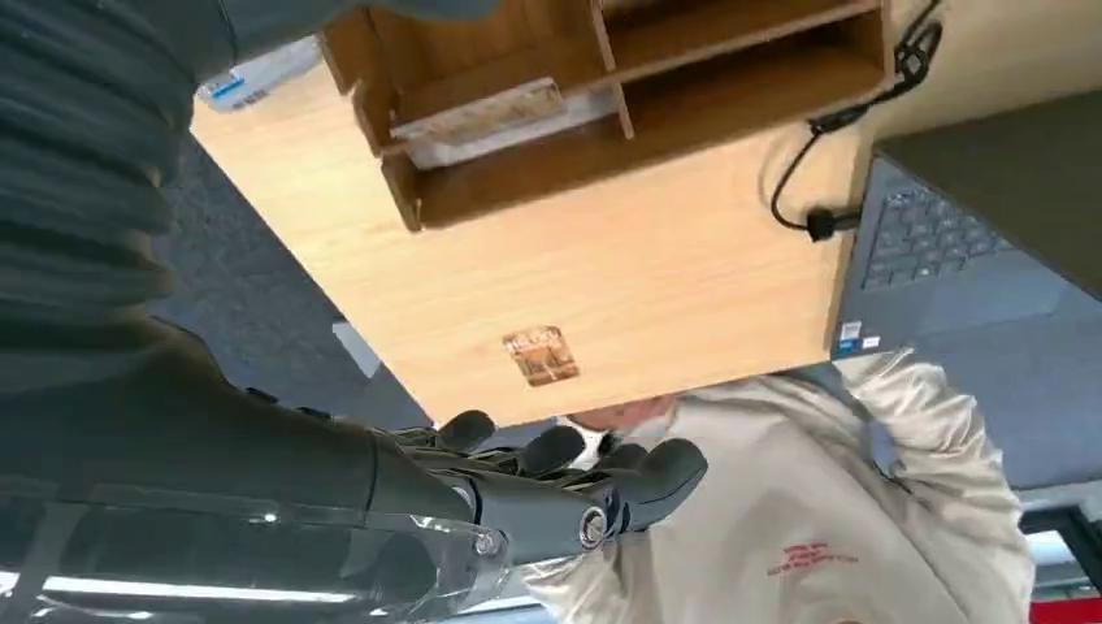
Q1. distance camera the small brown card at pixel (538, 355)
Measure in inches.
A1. 21.5 in

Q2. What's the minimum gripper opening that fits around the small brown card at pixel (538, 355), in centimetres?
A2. 5.5 cm

